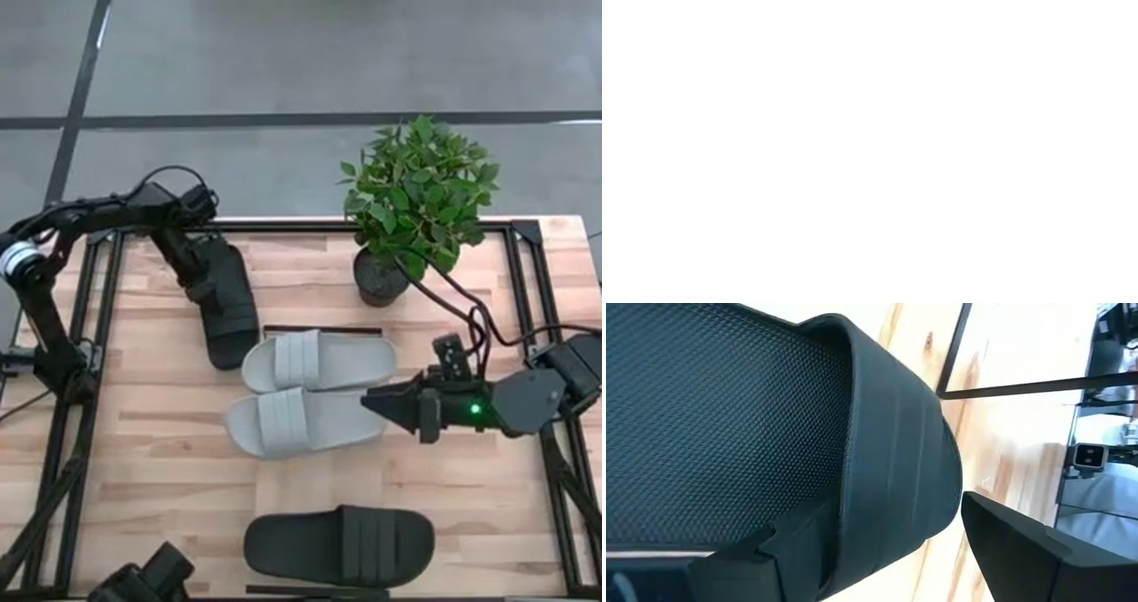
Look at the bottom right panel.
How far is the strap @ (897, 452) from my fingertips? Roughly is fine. Estimated at 0.02 m.
